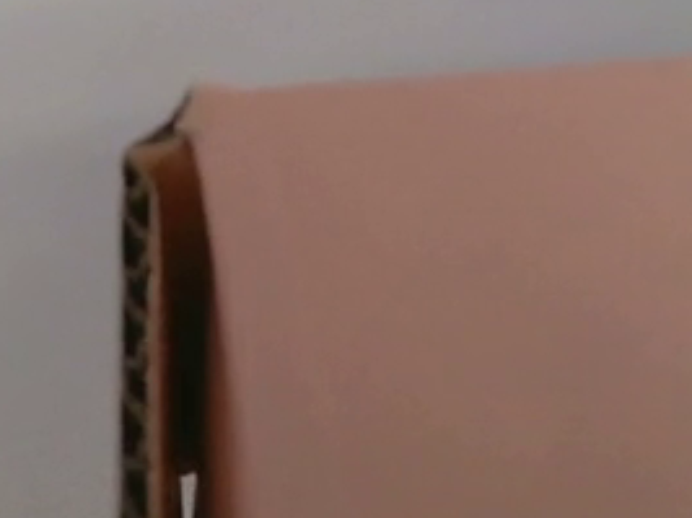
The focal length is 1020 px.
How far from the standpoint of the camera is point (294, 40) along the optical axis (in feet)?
1.075

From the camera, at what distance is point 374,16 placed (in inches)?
13.50

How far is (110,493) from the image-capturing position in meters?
0.230

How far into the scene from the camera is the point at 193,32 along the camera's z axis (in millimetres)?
319

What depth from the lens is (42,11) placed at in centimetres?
30.8

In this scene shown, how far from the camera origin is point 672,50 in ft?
1.206

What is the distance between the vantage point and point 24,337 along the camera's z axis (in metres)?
0.246
